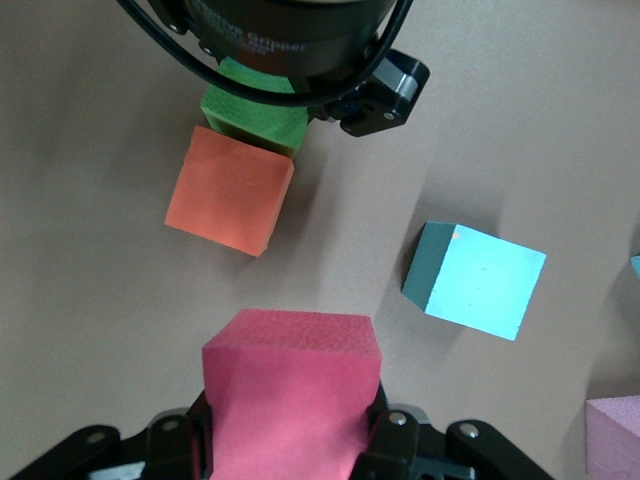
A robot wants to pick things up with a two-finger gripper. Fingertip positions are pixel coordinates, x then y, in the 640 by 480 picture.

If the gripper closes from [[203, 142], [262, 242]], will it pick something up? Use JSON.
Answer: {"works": false, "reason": "too_narrow"}

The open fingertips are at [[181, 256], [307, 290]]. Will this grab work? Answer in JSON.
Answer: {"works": false, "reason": "slips"}

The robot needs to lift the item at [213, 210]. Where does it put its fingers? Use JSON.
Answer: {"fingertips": [[175, 173], [294, 214]]}

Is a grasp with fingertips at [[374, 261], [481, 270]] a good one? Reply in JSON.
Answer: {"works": false, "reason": "finger_hits_object"}

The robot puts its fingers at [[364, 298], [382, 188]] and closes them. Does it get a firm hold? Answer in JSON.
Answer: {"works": false, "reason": "misses"}

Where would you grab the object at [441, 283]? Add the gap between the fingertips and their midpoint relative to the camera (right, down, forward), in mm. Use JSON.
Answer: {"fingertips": [[461, 332], [468, 219]], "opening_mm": 79, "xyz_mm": [99, 24, 269]}

